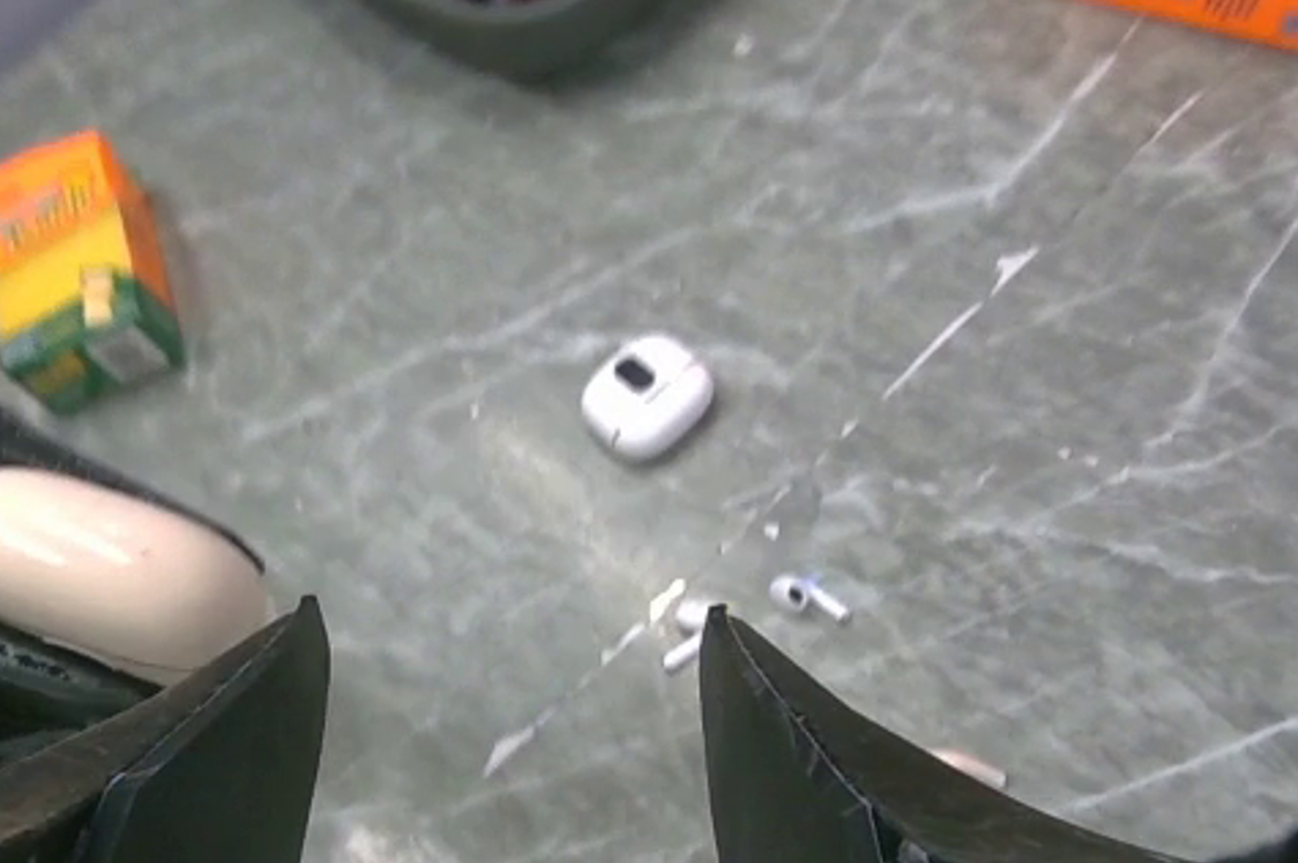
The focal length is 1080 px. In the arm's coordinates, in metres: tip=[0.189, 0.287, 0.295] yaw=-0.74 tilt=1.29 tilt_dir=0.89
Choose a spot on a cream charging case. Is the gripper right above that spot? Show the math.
Cream charging case: pixel (94, 569)
Spot straight below the gripper: (692, 851)
Offset right in the image ≈ -0.061 m
Offset up in the image ≈ 0.012 m
Image right, in the arm's axes = (cos(yaw), sin(yaw)) = (cos(-0.74), sin(-0.74)) = (0.738, -0.674)
Image up, in the arm's axes = (-sin(yaw), cos(yaw)) = (0.674, 0.738)
Move = offset right · image right + offset up · image up = -0.061 · (0.738, -0.674) + 0.012 · (0.674, 0.738) = (-0.037, 0.050) m
Target = tip + move = (0.189, 0.287) + (-0.037, 0.050) = (0.152, 0.337) m
Length of the move = √((-0.037)² + 0.050²) = 0.062 m
Lined up (within 0.02 m)? 0.062 ≥ 0.02, so no
